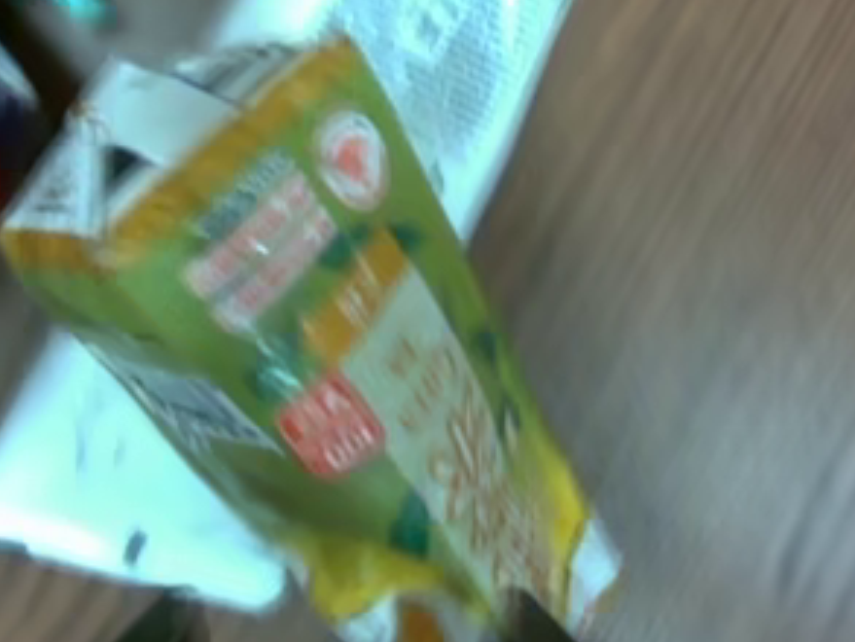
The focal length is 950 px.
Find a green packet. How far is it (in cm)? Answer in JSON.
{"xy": [229, 240], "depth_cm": 13.1}
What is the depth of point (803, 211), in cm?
22.0
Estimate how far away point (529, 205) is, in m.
0.215
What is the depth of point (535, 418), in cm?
17.6
